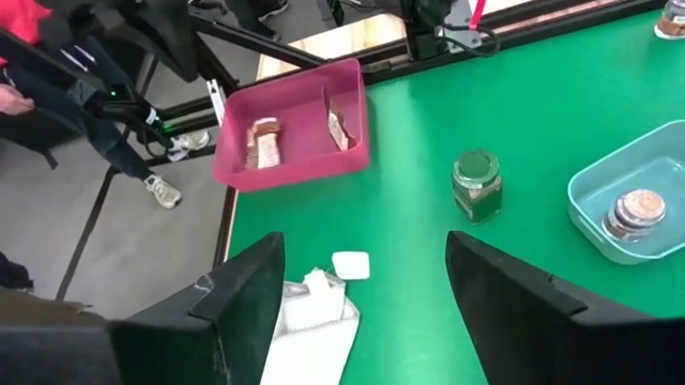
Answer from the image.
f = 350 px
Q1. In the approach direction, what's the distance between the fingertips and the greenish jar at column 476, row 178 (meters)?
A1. 0.242 m

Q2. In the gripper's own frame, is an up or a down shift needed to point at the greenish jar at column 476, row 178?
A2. down

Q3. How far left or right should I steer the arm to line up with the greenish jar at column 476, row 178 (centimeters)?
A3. 12.9 cm to the right

